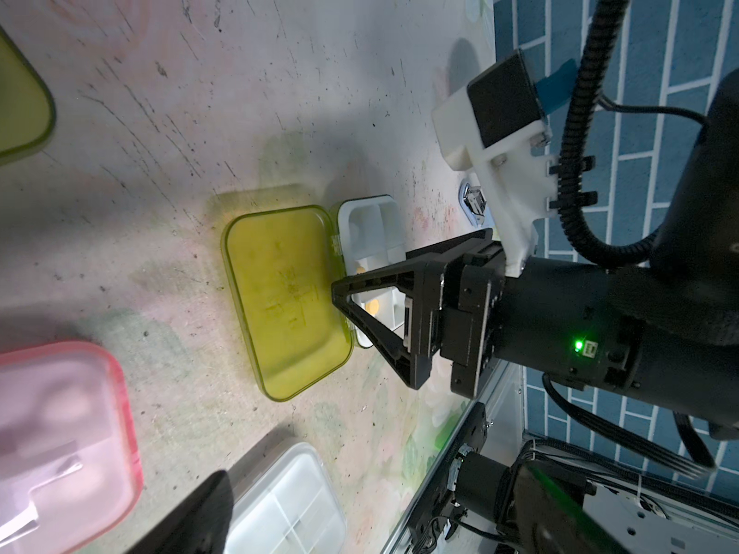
(1) Judging by depth only, is point (278,176) nearer to the viewer than point (156,37)? Answer in JSON.
Solution: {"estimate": false}
(2) From this vantage point, how far off is point (377,499) (meters)? Roughly is fine. Answer in JSON.
Solution: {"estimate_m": 0.28}
(3) Can you tell me which is farther away, point (682,21) or point (311,316)? Answer in JSON.
Solution: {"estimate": "point (682,21)"}
(4) I'd like the distance from the camera to point (680,129). Give it in meters. Roughly is fine. Answer in JSON.
Solution: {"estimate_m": 0.38}
(5) I want to know how far point (118,344) is from the camera. Give it in meters. Roughly is fine. Answer in JSON.
Solution: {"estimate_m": 0.13}
(6) How far are point (680,129) and point (156,37) from each other (meters)? Roughly is fine. Answer in JSON.
Solution: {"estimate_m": 0.53}
(7) What is the distance between point (682,21) and point (377,499), measured point to point (meters)? Roughly is fine. Answer in JSON.
Solution: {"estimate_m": 0.57}
